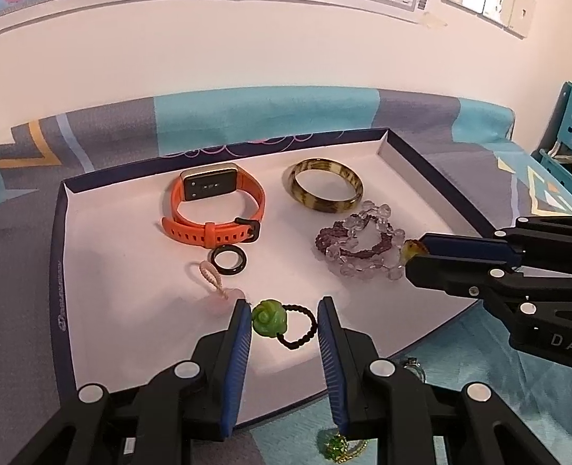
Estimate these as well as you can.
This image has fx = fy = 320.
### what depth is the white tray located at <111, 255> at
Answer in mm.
Roughly 186 mm.

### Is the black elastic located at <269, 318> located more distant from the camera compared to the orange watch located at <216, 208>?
no

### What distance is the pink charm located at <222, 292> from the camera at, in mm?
About 182 mm.

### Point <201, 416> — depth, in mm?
Approximately 67 mm.

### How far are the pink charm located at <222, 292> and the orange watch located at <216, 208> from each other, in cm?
approx 7.2 cm

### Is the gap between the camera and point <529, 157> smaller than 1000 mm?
yes

